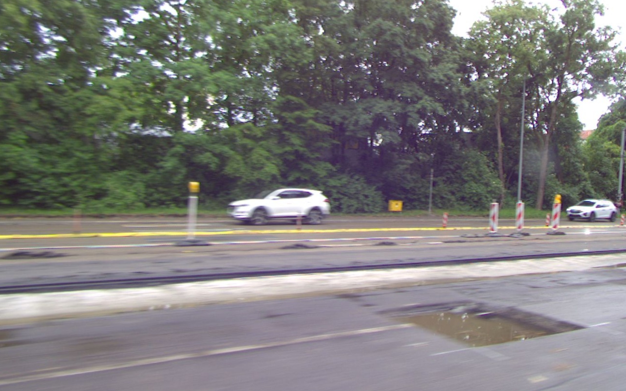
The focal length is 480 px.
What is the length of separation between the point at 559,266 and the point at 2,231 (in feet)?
51.7

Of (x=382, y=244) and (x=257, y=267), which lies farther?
(x=382, y=244)

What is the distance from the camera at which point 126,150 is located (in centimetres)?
2446

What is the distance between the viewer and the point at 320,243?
12959 millimetres

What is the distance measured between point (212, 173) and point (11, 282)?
69.8 ft

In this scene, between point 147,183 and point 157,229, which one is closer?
point 157,229

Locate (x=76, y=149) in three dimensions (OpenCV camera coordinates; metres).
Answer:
(-10.29, -1.92, 21.96)

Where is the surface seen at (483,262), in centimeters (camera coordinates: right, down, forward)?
(399, 150, 1085)

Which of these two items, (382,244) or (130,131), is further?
(130,131)

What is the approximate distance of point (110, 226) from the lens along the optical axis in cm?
1783

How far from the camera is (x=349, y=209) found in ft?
92.2

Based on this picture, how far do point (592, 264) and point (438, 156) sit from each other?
26.5 m

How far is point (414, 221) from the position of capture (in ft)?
76.3

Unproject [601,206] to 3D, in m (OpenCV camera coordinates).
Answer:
(20.74, 0.72, 32.87)

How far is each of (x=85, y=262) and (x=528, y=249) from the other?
1065cm

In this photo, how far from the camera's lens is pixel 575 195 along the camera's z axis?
38147 millimetres

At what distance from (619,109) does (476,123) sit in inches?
828

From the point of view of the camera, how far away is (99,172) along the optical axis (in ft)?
75.1

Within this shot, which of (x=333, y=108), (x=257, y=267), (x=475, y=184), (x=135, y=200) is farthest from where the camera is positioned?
(x=475, y=184)

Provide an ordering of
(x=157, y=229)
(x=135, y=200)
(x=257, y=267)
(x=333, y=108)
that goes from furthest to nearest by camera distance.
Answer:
(x=333, y=108), (x=135, y=200), (x=157, y=229), (x=257, y=267)

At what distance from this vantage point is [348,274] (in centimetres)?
919

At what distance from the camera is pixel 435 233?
56.1 feet

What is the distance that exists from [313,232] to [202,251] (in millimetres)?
5867
